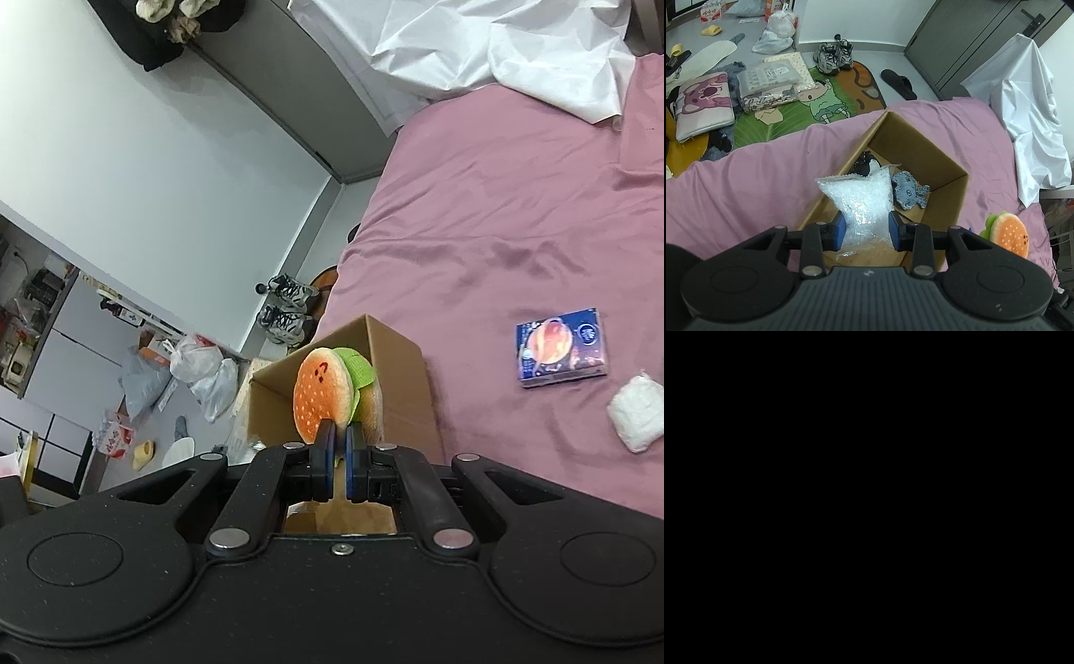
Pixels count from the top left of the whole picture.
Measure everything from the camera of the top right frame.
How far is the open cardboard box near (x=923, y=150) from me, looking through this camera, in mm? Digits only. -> 251
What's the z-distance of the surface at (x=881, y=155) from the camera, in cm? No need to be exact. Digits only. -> 30
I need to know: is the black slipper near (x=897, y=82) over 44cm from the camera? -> yes
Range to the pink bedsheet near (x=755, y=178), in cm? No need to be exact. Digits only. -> 22
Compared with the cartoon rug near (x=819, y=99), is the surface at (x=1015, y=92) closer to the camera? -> yes
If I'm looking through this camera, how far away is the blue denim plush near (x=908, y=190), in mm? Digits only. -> 273
